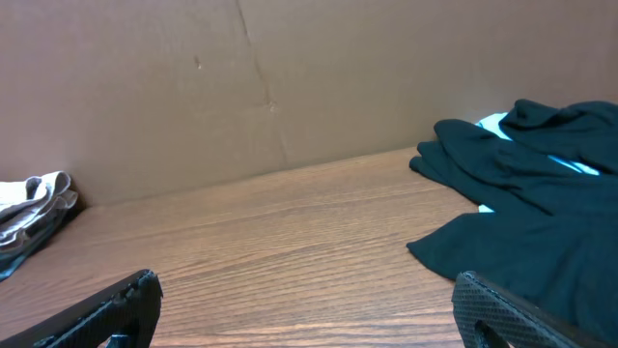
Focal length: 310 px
[request] To grab the black garment near <539, 246>, do I steer left or right?
[reply] Right.
[request] what's the forward distance to the black garment near <539, 246> from the fingertips along the approach axis
[reply] Approx. 17.4 centimeters.
